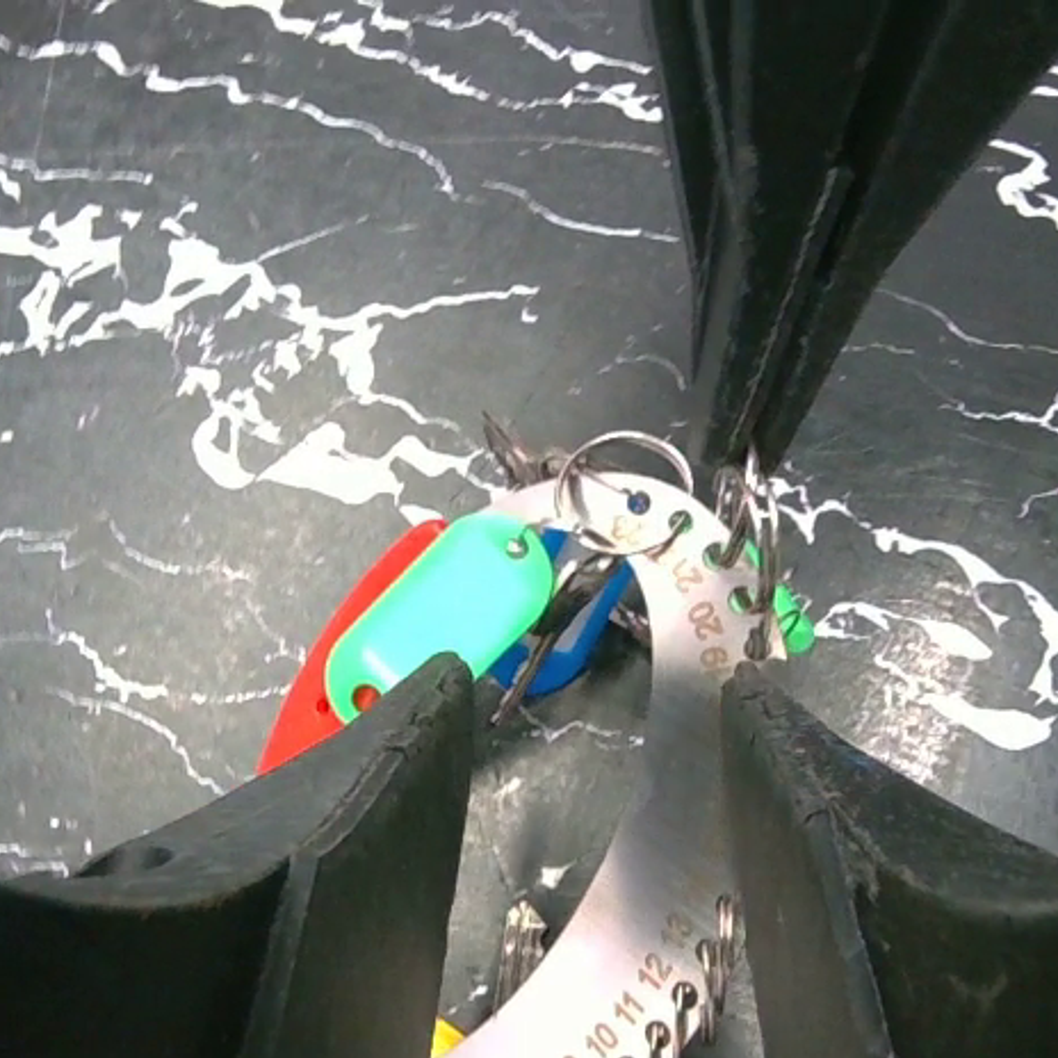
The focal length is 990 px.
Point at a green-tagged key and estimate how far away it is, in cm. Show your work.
Pixel: (468, 593)
Opposite edges: (394, 581), (484, 671)
Size in the image = √((484 − 394)² + (671 − 581)²) = 127 px
Real size ≈ 2.2 cm
Distance = focal length × real size / size in the image = 990 × 2.2 / 127 = 17.1 cm
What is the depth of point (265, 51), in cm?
28.0
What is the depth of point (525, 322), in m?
0.245
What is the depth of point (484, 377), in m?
0.239
